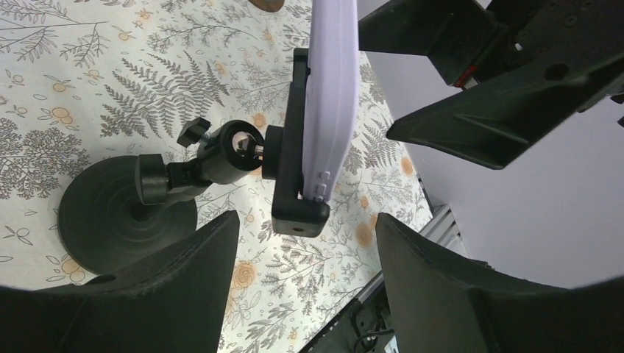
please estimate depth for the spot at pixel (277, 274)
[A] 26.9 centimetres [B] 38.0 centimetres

B

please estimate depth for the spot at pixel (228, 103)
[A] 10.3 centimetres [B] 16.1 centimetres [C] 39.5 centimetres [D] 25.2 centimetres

C

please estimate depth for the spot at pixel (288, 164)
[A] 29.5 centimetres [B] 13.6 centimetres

B

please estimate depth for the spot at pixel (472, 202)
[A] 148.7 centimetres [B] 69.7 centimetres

B

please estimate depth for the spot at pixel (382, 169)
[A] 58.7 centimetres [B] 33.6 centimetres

A

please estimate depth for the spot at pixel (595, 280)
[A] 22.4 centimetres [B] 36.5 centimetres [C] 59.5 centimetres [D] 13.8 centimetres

C

